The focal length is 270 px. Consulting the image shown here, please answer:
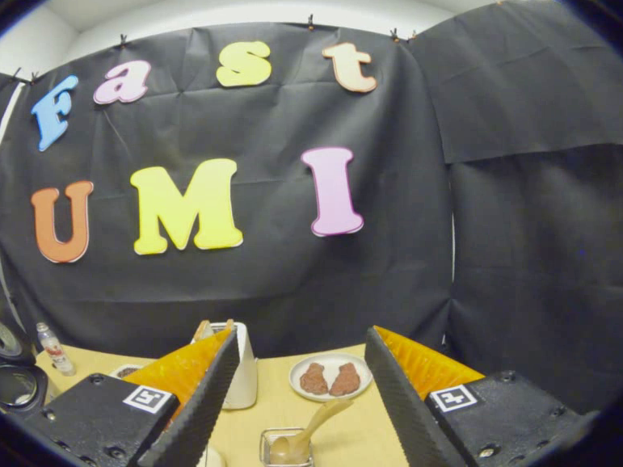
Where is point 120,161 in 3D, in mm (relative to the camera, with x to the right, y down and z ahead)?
(-636, -275, 668)

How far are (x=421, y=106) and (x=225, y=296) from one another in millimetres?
1071

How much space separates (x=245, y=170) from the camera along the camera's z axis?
0.779 m

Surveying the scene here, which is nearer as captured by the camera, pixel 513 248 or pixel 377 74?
pixel 513 248

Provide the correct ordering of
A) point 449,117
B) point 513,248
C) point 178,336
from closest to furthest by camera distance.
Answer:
point 513,248 < point 178,336 < point 449,117

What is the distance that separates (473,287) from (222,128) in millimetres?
1069

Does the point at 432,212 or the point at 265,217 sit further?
the point at 432,212

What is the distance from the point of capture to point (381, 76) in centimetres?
84.4

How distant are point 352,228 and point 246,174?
15.39 inches

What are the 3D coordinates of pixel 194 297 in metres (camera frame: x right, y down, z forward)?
(-0.362, 0.228, 0.726)

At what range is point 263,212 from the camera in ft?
2.571

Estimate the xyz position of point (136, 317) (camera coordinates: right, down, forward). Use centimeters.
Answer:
(-57.1, 31.6, 67.4)

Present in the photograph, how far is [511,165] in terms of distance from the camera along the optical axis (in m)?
0.612

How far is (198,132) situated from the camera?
73.7 centimetres

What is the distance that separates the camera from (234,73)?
747 millimetres

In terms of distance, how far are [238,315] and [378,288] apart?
1.543ft

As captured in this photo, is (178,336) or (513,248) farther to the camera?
(178,336)

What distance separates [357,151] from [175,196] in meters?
0.617

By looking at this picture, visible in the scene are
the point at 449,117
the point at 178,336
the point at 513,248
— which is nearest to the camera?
the point at 513,248

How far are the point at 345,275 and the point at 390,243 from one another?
0.653 ft

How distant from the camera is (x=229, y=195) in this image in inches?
30.24

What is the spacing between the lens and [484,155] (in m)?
0.706

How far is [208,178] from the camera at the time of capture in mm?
755
